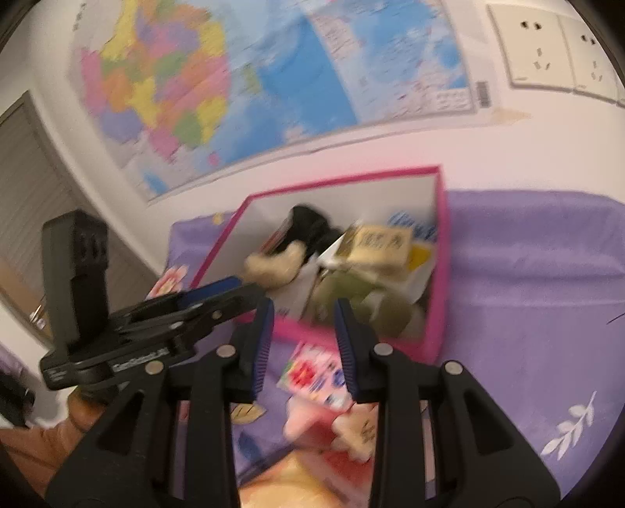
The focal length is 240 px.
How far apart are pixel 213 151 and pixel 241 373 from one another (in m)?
0.394

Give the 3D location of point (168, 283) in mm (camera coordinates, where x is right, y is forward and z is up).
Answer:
(-334, 528, -96)

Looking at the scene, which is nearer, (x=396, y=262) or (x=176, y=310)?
(x=176, y=310)

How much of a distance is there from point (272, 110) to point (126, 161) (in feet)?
1.905

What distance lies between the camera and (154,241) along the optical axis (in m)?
1.019

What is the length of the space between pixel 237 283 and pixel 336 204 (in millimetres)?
167

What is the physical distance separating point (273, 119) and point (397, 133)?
15.8cm

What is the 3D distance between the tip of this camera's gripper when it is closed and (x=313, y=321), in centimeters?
11.1

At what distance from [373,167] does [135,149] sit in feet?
1.933

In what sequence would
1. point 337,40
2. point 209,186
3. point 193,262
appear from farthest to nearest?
point 193,262
point 209,186
point 337,40

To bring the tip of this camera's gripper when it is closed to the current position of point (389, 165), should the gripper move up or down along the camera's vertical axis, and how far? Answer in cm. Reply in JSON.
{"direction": "up", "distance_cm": 13.3}

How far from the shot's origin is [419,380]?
62 mm

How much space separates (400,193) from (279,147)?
0.178 m

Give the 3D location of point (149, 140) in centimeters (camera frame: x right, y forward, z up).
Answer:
(-34.7, 42.6, 23.8)

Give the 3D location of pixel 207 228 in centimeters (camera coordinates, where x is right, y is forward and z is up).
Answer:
(-22.1, 52.8, 3.9)

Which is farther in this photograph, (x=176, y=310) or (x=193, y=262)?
(x=193, y=262)

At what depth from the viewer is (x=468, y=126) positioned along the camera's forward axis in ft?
0.597

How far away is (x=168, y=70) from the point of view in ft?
0.870

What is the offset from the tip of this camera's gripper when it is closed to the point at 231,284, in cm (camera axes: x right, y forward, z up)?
(-6.3, 7.1, 0.3)

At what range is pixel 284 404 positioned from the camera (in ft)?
0.711

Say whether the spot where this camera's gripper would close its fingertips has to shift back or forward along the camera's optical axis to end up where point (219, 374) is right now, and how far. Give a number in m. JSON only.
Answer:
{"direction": "back", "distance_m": 0.064}

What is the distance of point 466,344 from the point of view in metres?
0.174

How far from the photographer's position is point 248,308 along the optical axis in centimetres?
15.6

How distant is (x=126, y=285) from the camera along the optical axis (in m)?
1.222

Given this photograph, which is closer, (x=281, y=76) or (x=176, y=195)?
(x=281, y=76)

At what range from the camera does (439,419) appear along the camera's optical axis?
5.1 cm

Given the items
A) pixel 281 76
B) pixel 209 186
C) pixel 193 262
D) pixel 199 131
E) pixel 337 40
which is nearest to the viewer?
pixel 337 40
